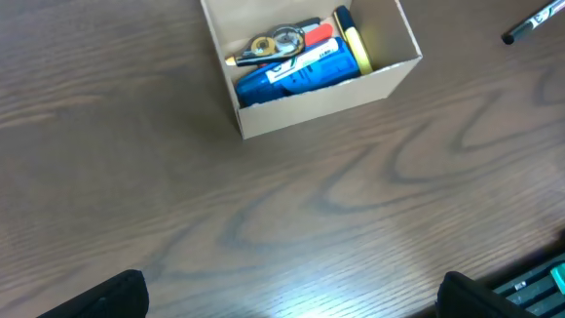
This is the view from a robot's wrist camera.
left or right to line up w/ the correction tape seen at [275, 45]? left
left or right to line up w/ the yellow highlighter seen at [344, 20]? right
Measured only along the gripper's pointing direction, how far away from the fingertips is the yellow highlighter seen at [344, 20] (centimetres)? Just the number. 37.3
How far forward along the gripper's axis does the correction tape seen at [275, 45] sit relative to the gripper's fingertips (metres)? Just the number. 0.329
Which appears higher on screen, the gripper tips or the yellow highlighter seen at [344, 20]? the yellow highlighter seen at [344, 20]
